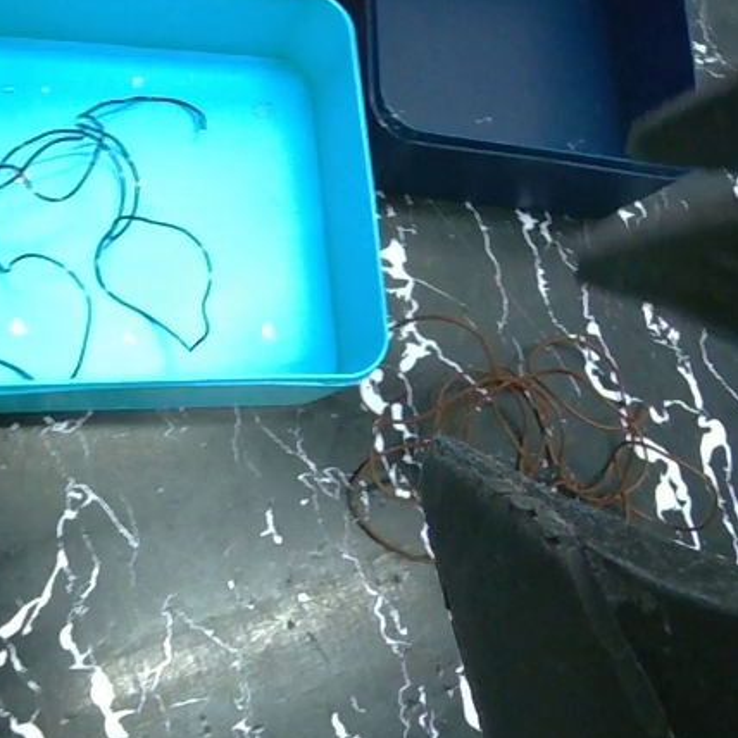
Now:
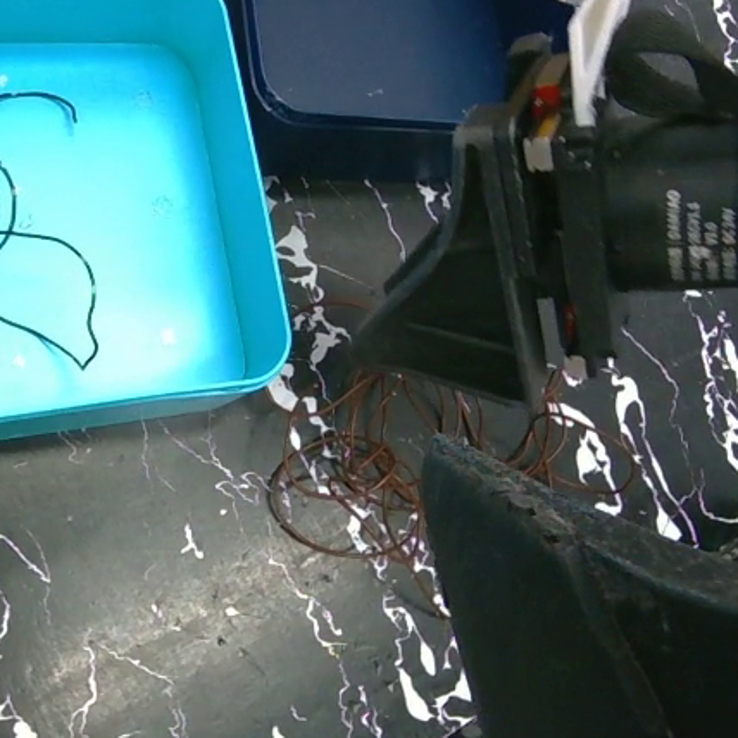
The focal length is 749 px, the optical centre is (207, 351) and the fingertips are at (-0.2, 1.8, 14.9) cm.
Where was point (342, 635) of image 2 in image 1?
[407, 635]
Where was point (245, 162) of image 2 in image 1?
[358, 173]
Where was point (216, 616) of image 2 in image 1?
[288, 599]
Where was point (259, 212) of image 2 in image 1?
[368, 220]
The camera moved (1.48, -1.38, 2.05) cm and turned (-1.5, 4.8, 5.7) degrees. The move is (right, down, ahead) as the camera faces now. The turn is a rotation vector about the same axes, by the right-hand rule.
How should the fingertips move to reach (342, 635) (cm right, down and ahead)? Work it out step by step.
In image 1: (407, 635)
Lens distortion: small
With the camera's turn undone = (407, 635) rotated by (1.5, -4.8, -5.7) degrees = (365, 590)
Shift in y = 590 − 635 = -45 px
Pixels from centre = 590 − 351 = 239 px
Depth = (focal length × move down − pixels from centre × move ahead) ÷ shift = (749 × (-1.38) − 239 × 2.05) ÷ (-45) = (-1033.62 − 489.95) ÷ (-45) = -1523.57 ÷ (-45) = 33.9 cm
Right of the camera = (x − centre x) × depth ÷ focal length = (342 − 207) × 33.9 ÷ 749 = 6.1 cm
Down from the camera = (y − centre y) × depth ÷ focal length = (635 − 351) × 33.9 ÷ 749 = 12.9 cm
From the fingertips = (right, down, depth) − fingertips = (6.1, 12.9, 33.9) − (-0.2, 1.8, 14.9) = (6.3, 11.1, 19.0) cm
Between the fingers? no
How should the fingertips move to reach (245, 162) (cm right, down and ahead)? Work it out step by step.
In image 1: (358, 173)
Lens distortion: small
With the camera's turn undone = (358, 173) rotated by (1.5, -4.8, -5.7) degrees = (275, 144)
Shift in x = 275 − 245 = 30 px
Pixels from centre = 275 − 207 = 68 px
Depth = (focal length × move right − pixels from centre × move ahead) ÷ shift = (749 × 1.48 − 68 × 2.05) ÷ 30 = (1108.52 − 139.4) ÷ 30 = 969.12 ÷ 30 = 32.3 cm
Right of the camera = (x − centre x) × depth ÷ focal length = (245 − 207) × 32.3 ÷ 749 = 1.6 cm
Down from the camera = (y − centre y) × depth ÷ focal length = (162 − 351) × 32.3 ÷ 749 = -8.2 cm
From the fingertips = (right, down, depth) − fingertips = (1.6, -8.2, 32.3) − (-0.2, 1.8, 14.9) = (1.8, -10.0, 17.4) cm
Between the fingers? no
